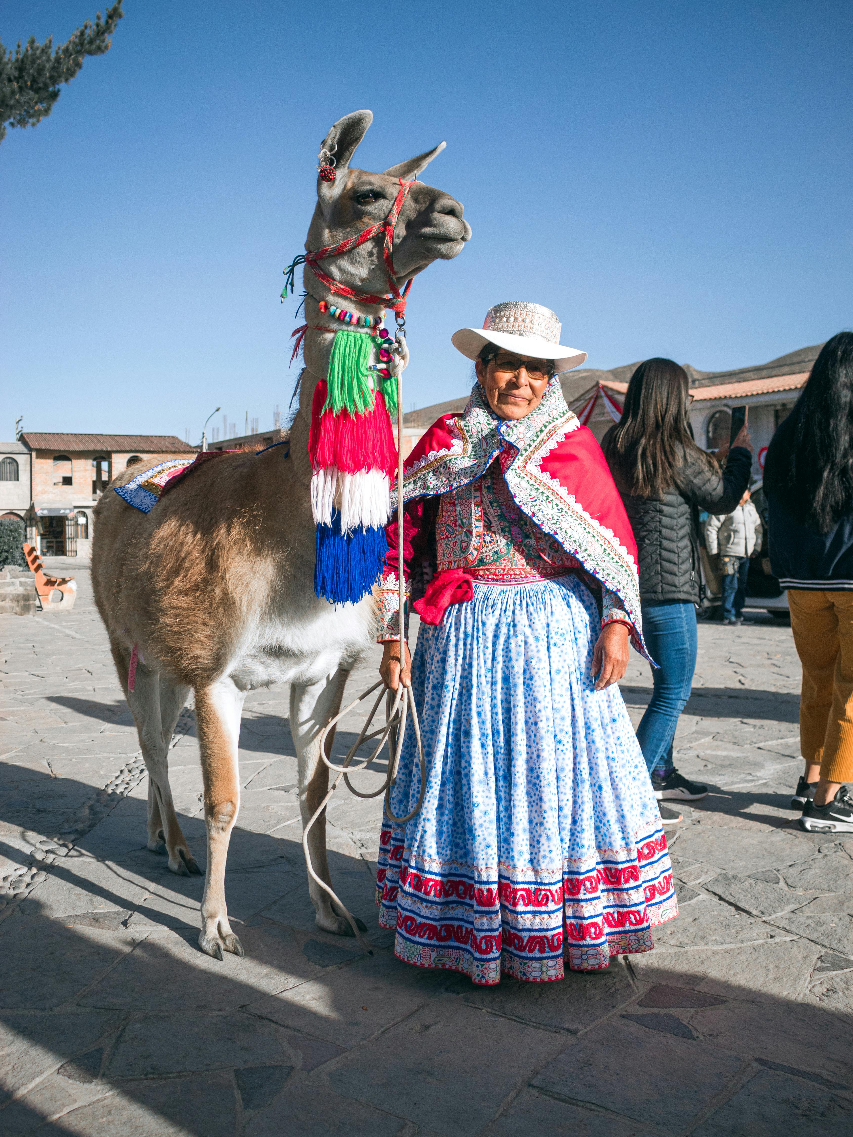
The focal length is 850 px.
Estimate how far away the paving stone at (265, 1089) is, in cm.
192.4
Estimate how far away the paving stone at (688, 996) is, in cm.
232.6
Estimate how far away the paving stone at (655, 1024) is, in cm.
218.9
